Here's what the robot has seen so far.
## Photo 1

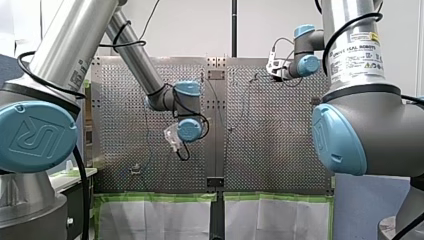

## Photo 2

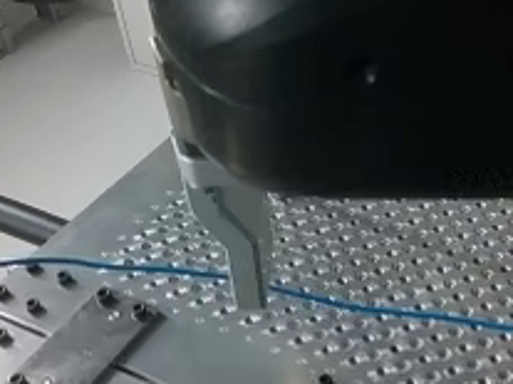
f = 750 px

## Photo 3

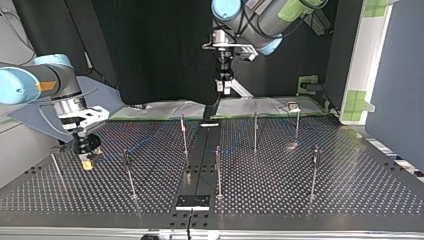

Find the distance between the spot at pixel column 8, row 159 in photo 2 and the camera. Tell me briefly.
Maybe 1.93 m.
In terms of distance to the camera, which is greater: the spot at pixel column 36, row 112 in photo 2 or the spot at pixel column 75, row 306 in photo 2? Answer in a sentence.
It would be the spot at pixel column 36, row 112 in photo 2.
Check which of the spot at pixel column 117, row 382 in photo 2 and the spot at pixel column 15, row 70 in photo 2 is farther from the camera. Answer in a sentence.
The spot at pixel column 15, row 70 in photo 2 is further.
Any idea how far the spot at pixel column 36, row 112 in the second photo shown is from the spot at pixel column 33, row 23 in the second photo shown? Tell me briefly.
About 0.52 m apart.
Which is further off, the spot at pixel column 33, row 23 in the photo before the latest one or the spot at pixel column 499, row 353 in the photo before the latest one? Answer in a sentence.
I think the spot at pixel column 33, row 23 in the photo before the latest one.
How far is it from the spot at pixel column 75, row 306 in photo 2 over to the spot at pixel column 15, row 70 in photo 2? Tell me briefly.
roughly 1.86 m
